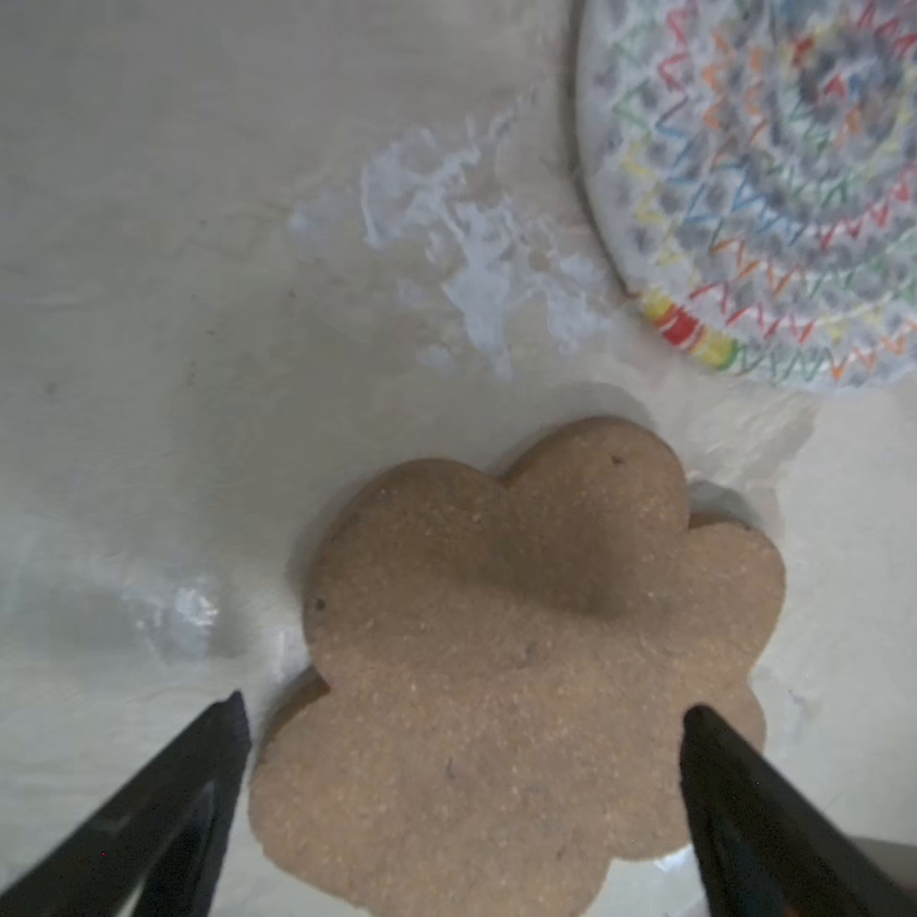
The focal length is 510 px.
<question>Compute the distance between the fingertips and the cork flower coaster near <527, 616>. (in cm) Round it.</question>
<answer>Roughly 3 centimeters.</answer>
